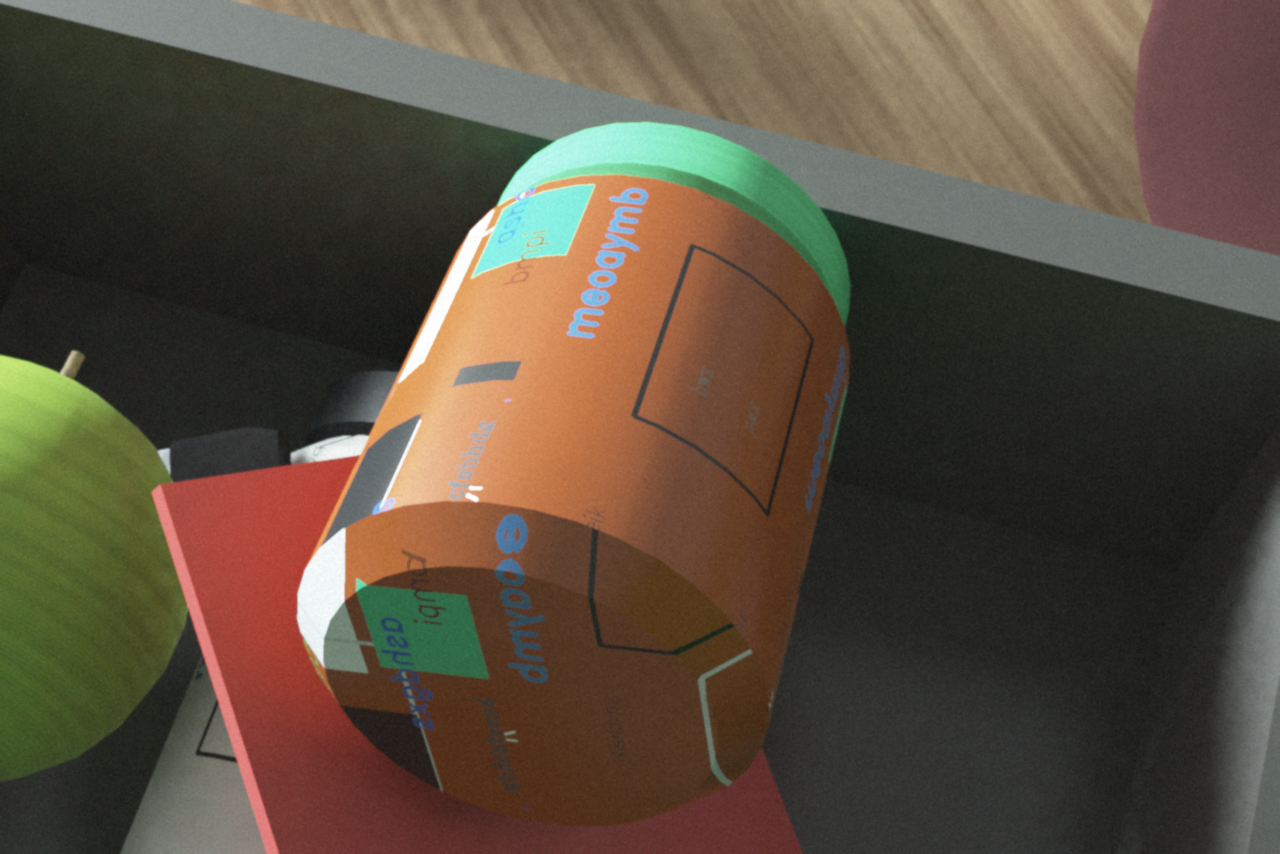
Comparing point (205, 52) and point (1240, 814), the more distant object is point (205, 52).
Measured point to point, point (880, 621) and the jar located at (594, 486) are 177 millimeters apart.
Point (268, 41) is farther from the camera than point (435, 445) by 78 millimeters.
